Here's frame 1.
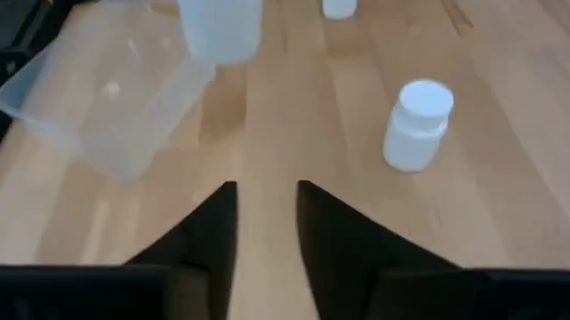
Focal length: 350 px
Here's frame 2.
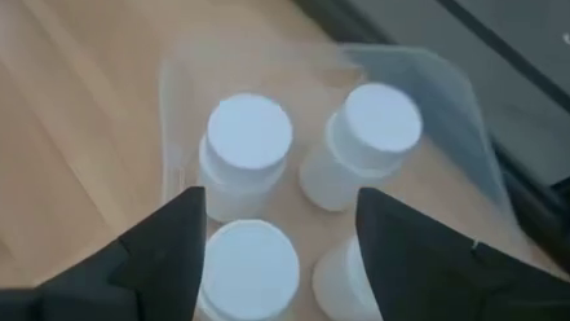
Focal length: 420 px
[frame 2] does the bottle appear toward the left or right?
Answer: right
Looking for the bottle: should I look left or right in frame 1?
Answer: right
